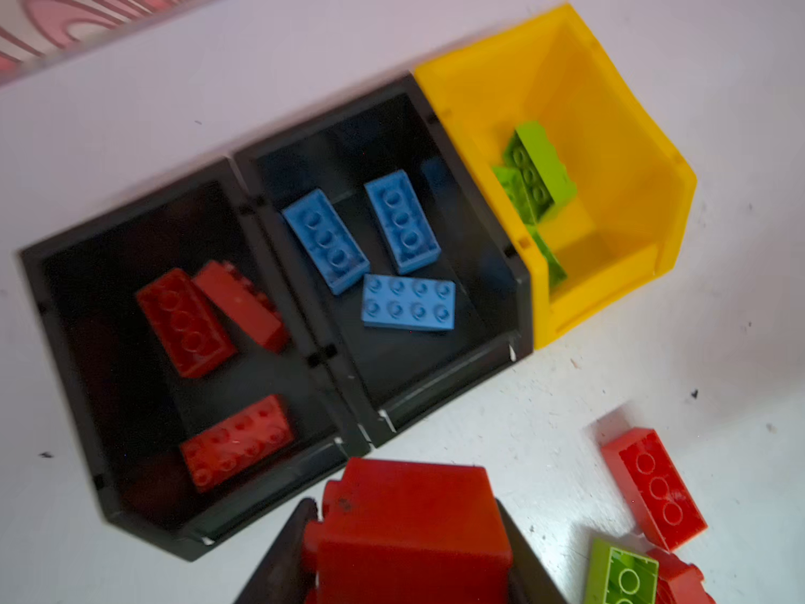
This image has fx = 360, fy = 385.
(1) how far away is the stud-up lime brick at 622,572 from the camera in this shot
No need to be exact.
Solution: 23 centimetres
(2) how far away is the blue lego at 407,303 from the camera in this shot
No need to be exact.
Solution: 25 centimetres
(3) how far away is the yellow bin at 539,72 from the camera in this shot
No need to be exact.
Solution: 27 centimetres
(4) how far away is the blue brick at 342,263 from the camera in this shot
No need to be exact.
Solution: 26 centimetres
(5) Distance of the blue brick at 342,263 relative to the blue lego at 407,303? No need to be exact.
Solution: 5 centimetres
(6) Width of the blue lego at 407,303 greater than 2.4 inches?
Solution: no
